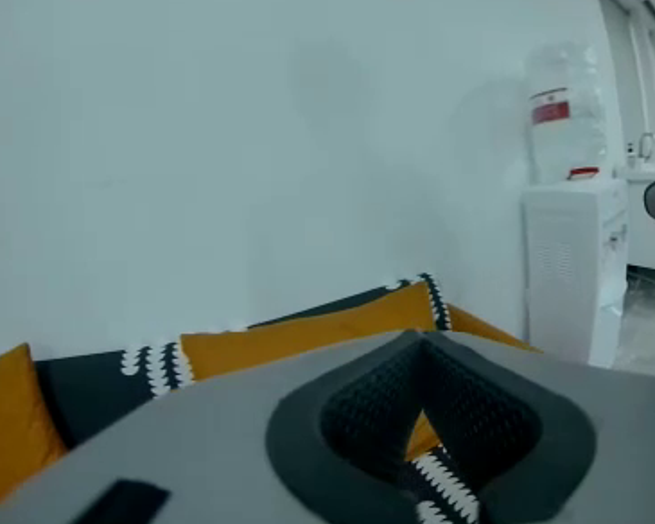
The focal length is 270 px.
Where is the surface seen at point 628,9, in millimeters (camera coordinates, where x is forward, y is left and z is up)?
(834, -3044, 2621)

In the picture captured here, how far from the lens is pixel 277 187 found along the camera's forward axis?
2.071 feet

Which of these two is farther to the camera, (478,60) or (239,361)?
(478,60)

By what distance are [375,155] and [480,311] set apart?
2.165 feet

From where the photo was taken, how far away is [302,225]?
668 millimetres

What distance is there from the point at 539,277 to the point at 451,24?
95.1cm

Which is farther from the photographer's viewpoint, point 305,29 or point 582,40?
point 582,40

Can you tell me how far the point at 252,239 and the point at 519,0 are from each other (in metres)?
1.324

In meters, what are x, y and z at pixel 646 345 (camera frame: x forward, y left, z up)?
(0.721, -1.414, -0.525)

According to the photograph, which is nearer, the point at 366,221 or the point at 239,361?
the point at 239,361

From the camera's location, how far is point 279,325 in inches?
23.83

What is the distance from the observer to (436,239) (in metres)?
0.756

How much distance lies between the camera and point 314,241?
68.4 centimetres

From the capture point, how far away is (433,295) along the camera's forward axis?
2.361ft

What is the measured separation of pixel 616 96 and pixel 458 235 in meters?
1.596

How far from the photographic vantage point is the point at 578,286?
63.7 cm

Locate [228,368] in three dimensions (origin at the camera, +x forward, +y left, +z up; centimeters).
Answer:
(53.8, 19.2, -20.4)

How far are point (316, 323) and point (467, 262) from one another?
523 mm

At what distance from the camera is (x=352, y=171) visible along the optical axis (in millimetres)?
654

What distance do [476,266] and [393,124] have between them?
0.540m

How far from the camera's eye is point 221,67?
1.732 ft
